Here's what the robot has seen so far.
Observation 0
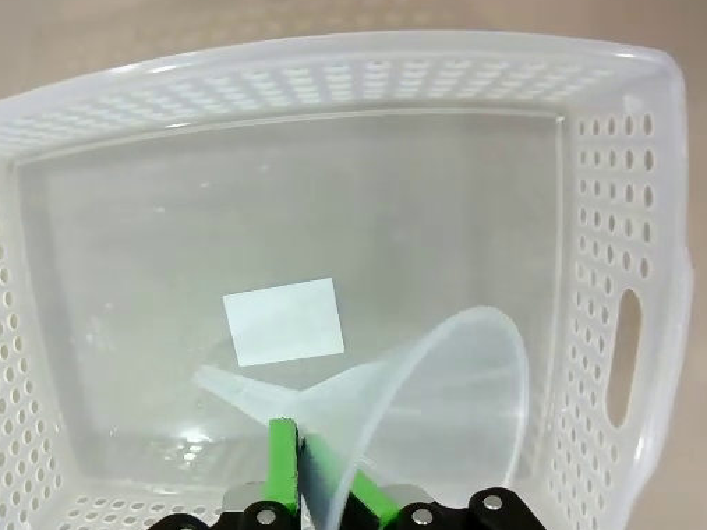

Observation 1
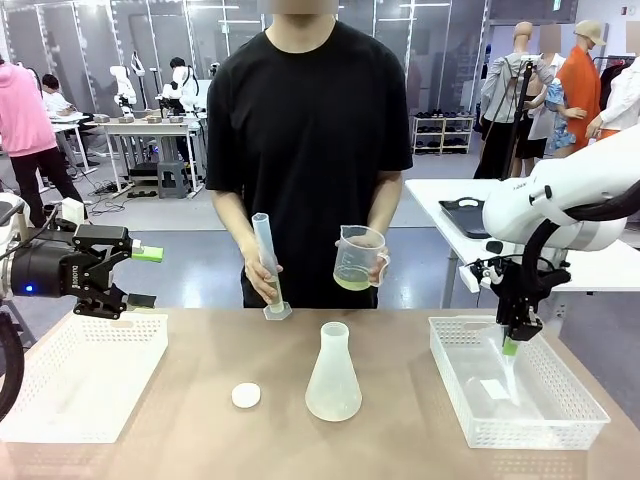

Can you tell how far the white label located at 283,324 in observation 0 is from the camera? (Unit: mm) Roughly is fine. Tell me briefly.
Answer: Around 231 millimetres.
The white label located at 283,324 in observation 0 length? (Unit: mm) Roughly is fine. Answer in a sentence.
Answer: I'd guess 51 millimetres.
